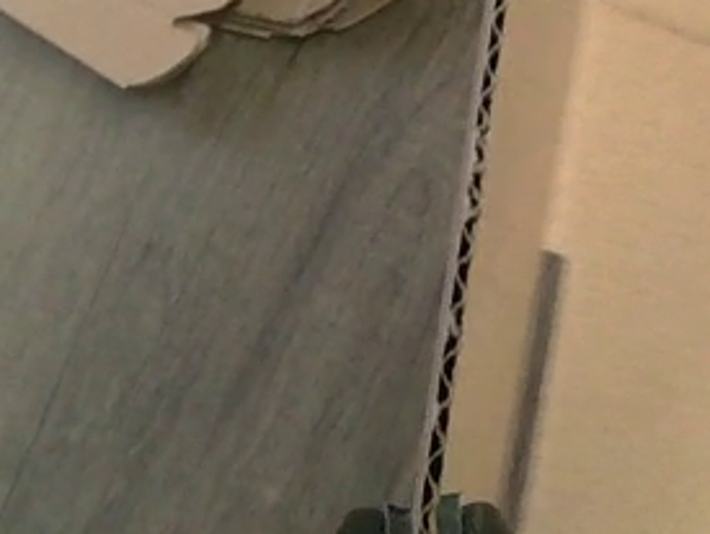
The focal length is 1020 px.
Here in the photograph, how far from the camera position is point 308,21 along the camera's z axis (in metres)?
0.357

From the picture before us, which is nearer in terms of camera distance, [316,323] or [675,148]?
[675,148]

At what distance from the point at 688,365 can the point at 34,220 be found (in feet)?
1.040

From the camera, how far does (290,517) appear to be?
32.3cm

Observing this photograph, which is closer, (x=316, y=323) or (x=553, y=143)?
(x=553, y=143)

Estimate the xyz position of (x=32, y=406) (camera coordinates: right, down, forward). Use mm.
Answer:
(-116, 50, 378)

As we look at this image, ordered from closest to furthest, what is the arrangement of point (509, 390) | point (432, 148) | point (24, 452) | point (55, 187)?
point (509, 390) < point (432, 148) < point (24, 452) < point (55, 187)

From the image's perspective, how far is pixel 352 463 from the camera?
31.9 cm

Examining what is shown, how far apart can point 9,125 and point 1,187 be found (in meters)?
0.027

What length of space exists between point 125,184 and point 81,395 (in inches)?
3.13

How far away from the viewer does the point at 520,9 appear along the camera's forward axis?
0.119m

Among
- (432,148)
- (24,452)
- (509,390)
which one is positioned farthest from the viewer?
(24,452)

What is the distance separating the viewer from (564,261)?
129mm

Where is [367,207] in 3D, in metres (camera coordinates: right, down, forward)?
(0.005, -0.020, 0.339)

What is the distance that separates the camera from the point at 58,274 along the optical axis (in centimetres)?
38.9

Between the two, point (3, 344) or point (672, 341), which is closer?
point (672, 341)

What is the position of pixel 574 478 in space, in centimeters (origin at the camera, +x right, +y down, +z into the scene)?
(2.7, 2.6, 12.7)

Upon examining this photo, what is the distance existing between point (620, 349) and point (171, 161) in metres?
0.274

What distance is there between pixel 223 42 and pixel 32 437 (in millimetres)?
160

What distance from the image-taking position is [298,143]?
35.8 cm

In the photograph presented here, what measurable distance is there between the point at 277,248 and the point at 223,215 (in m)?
0.027

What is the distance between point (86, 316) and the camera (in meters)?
0.378

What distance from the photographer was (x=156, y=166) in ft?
1.254
